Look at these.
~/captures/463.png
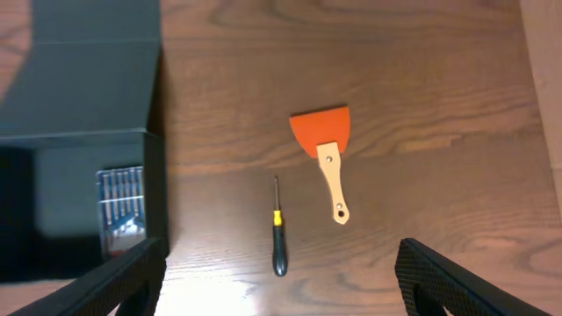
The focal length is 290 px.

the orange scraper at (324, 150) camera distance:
45 centimetres
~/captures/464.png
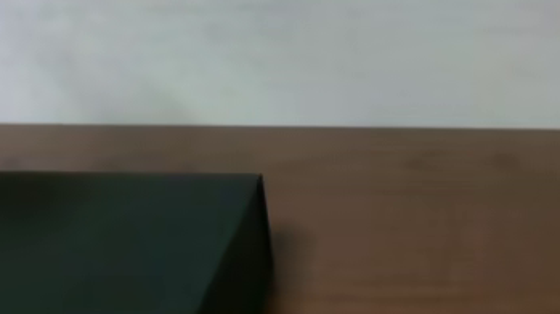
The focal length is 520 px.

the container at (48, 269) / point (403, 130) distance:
42 centimetres
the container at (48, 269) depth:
29 centimetres
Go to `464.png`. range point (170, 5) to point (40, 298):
42 centimetres
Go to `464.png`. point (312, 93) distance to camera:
62 centimetres
